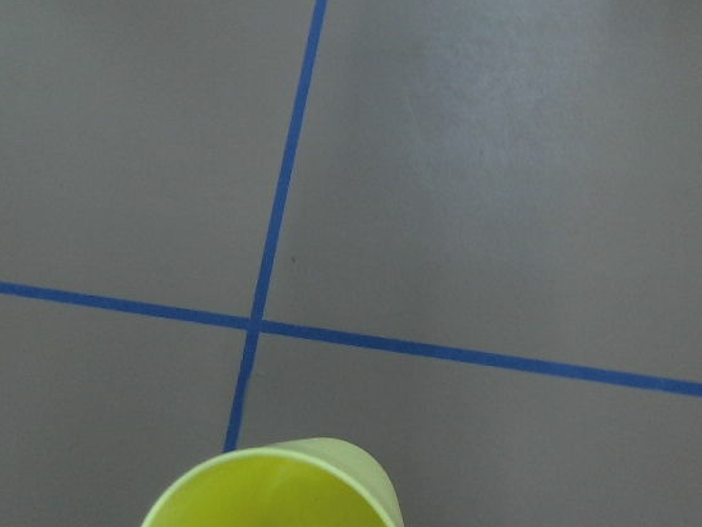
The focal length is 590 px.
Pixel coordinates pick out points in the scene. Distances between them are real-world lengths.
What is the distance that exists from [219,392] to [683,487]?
34.9 cm

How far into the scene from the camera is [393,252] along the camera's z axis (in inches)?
18.49

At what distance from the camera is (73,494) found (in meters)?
0.460

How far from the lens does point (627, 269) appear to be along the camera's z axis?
0.445 m

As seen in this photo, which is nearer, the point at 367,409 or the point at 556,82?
the point at 367,409

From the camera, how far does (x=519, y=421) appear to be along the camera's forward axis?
43.3 centimetres

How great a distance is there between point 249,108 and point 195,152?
61 mm

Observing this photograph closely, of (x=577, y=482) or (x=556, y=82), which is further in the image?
(x=556, y=82)

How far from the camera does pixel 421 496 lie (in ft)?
1.411

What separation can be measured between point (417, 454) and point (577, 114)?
296 mm

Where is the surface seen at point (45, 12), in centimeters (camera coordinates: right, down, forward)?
(-28.2, -23.2, 55.3)

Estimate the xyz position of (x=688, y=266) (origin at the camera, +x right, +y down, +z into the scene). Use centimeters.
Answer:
(25.4, 0.2, 44.0)

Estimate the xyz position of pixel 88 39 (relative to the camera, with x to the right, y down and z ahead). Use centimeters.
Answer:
(-23.7, -20.3, 54.2)

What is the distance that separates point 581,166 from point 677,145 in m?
0.075

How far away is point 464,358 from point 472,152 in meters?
0.166

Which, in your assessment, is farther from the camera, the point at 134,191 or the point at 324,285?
the point at 134,191

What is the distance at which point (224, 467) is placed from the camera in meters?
0.205

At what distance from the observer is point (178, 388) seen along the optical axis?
46.8 centimetres

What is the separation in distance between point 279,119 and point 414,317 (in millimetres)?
203

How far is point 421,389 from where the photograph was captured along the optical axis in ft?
1.462

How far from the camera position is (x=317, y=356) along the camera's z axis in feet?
1.509
